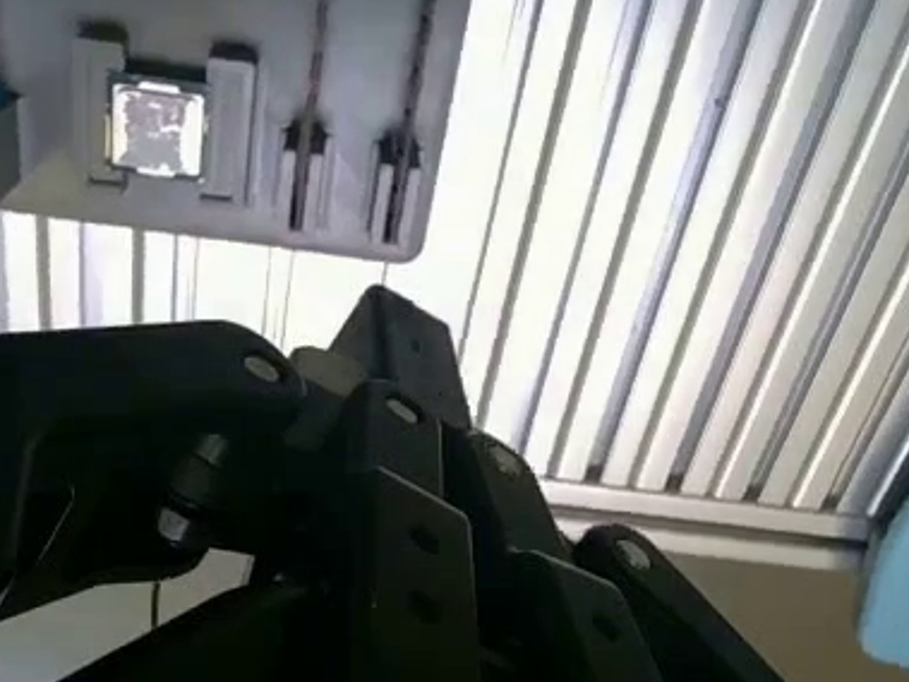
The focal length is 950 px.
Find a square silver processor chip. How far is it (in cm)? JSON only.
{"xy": [157, 130], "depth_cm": 34.5}
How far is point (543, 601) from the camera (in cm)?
9.4
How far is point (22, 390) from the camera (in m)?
0.089
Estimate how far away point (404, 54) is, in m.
0.340
